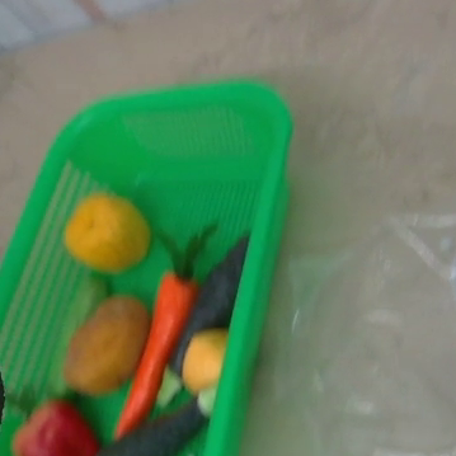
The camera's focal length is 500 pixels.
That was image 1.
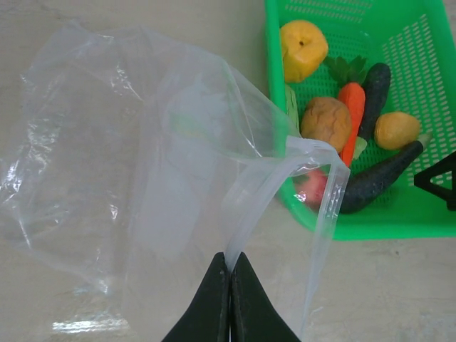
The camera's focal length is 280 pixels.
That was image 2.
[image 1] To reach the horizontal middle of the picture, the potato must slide right.
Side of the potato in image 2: right.
